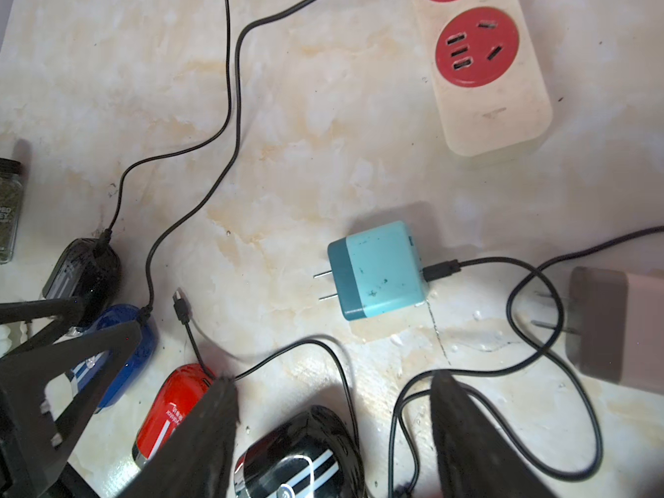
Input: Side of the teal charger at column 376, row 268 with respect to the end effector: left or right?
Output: right
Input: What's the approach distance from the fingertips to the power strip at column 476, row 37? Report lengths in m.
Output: roughly 0.117m
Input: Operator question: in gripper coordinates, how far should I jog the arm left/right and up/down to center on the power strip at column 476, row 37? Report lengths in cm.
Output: 6.9cm to the right, 8.4cm up
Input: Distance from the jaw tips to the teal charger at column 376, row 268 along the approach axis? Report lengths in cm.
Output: roughly 8.0cm
